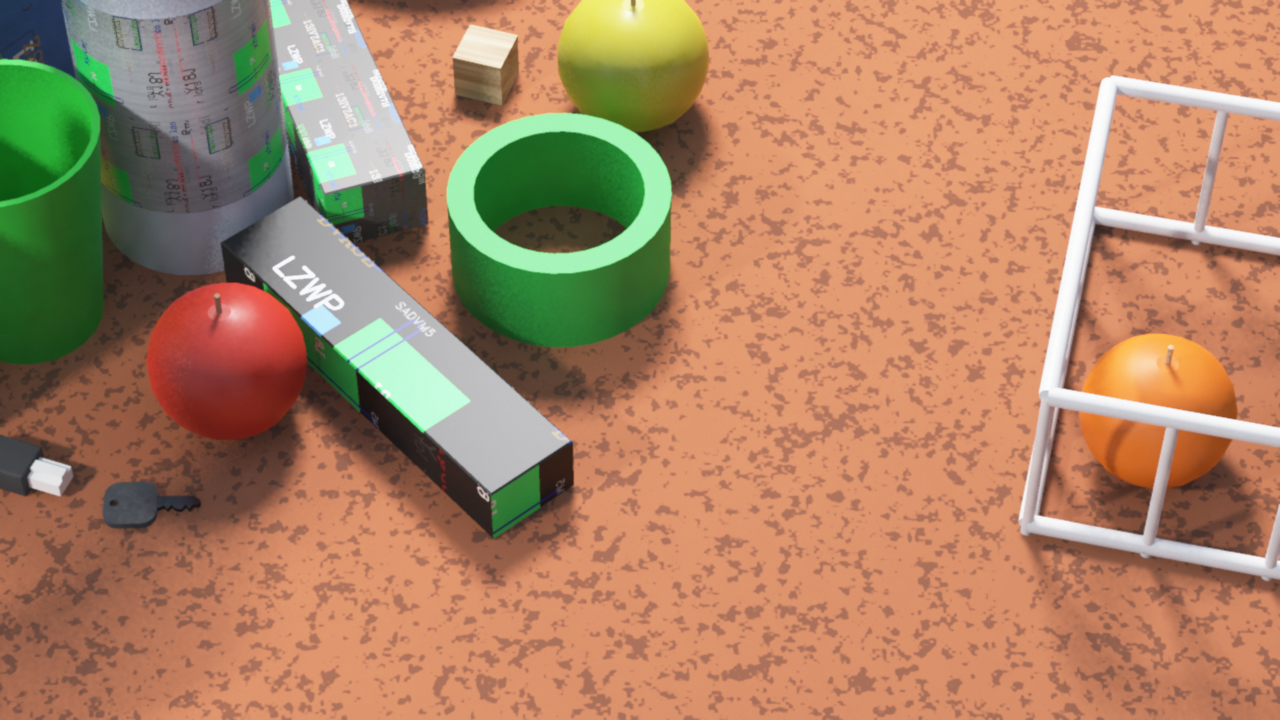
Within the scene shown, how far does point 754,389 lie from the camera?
1.29 metres

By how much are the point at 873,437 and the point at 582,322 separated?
0.451 feet

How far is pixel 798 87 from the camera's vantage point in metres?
1.42

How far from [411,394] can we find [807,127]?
0.863 feet

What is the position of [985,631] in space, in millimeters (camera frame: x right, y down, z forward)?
(141, 111, 1207)

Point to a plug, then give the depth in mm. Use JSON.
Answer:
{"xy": [30, 469], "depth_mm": 1247}

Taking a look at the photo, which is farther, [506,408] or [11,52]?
[11,52]

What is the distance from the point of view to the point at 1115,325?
4.325 ft

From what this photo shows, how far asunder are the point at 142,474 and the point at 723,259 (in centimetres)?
28.0

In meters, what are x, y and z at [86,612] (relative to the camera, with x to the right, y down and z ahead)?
(-0.227, 0.104, 1.212)

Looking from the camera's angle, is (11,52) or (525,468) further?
(11,52)

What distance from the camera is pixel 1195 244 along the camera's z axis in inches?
53.19

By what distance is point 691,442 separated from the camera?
4.176 feet

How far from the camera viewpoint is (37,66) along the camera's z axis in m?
1.26

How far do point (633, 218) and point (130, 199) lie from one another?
8.88 inches

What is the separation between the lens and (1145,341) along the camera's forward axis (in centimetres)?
123.6

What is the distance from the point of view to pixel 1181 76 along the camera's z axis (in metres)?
1.43

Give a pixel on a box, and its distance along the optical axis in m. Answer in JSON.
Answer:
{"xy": [405, 369], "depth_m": 1.260}
